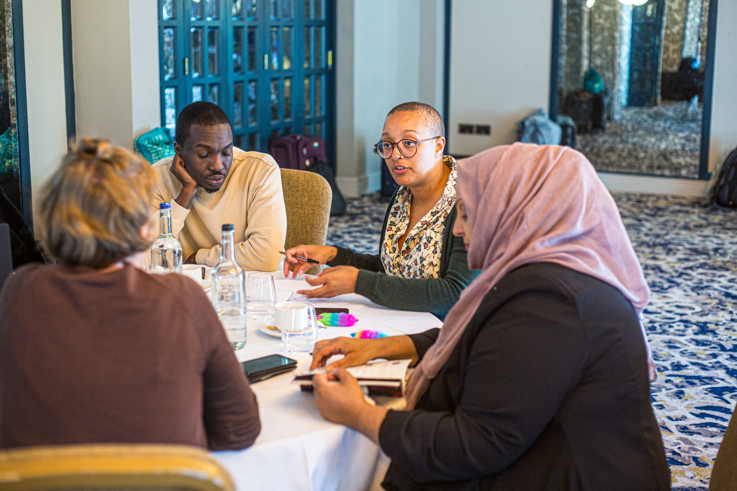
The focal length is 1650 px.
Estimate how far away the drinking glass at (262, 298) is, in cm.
306.0
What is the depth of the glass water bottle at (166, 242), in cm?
314.3
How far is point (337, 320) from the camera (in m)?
3.026
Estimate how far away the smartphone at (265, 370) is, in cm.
277.8
